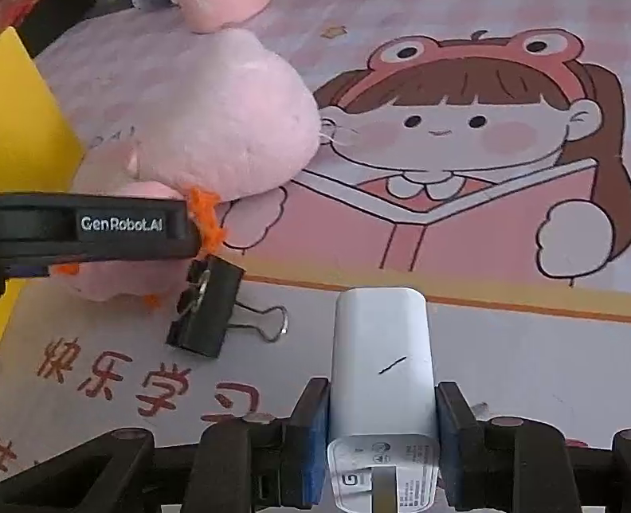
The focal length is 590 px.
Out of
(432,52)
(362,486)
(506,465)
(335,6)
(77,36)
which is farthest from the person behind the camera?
(77,36)

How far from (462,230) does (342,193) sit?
0.228 ft

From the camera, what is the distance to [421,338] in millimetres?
133

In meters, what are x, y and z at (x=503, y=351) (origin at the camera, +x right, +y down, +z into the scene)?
(0.068, 0.035, 0.208)

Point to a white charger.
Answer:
(381, 370)

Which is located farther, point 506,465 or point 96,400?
point 96,400

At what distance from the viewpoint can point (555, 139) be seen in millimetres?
275

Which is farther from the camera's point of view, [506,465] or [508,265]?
[508,265]

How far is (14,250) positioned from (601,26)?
0.355 m

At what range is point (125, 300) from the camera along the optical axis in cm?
29.6

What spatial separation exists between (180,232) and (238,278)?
0.043m

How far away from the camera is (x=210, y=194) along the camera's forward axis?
276mm

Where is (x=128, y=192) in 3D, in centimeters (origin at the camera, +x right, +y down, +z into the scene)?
(-8.6, -2.9, 26.4)

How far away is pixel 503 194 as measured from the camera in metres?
0.261

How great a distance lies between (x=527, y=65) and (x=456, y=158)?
94mm

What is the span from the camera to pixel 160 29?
57.1 centimetres

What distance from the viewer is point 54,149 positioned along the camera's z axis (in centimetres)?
38.9

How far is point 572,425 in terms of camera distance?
0.179 metres
